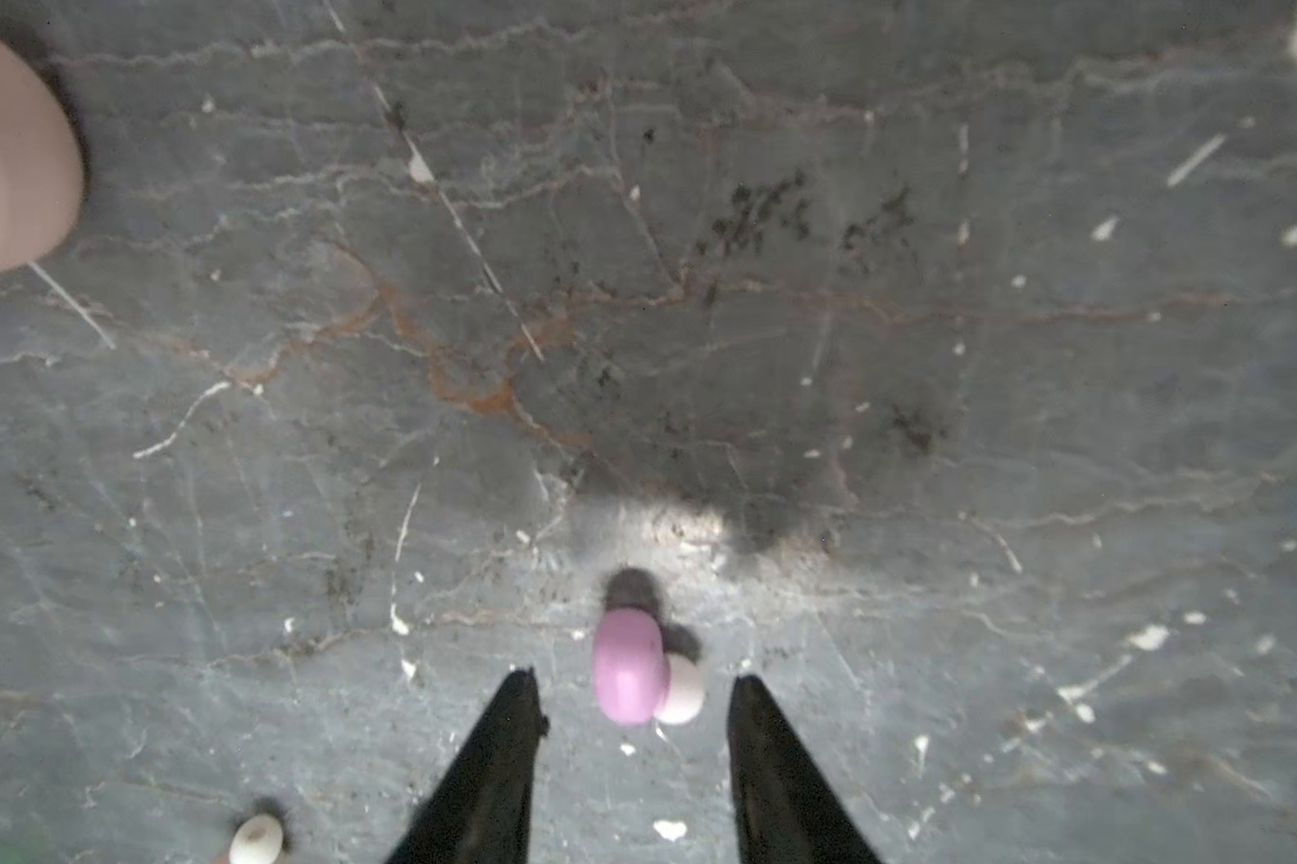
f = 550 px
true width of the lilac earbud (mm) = 15
